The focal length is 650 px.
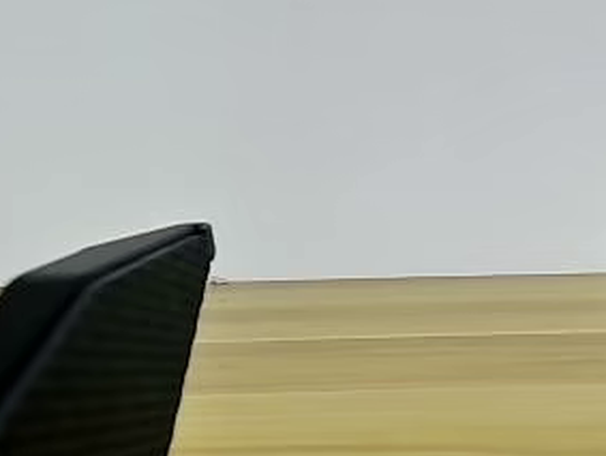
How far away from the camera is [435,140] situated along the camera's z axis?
25.74 inches

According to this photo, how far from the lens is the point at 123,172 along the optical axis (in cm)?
71.9

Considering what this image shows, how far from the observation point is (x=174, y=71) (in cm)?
68.2

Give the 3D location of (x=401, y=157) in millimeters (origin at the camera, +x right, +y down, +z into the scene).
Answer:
(101, -73, 665)

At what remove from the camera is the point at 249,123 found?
68.3 centimetres

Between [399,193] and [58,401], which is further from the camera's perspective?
[399,193]

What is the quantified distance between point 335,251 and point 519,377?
309 mm

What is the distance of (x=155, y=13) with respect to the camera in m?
0.670

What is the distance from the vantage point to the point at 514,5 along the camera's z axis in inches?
23.76

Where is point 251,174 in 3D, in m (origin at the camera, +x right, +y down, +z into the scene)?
(-0.052, -0.057, 0.697)

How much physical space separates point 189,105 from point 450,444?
18.07 inches

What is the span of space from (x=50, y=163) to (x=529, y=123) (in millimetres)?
497

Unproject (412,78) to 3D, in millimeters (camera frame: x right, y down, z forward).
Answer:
(109, -152, 641)

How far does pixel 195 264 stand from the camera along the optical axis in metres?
0.101

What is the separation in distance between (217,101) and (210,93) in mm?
11

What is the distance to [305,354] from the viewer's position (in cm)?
50.5

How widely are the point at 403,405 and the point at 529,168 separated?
33.9 cm

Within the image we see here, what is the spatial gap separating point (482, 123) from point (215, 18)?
288 millimetres

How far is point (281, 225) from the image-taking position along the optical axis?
0.706 meters

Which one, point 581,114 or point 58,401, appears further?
point 581,114

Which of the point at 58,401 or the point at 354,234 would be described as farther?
the point at 354,234
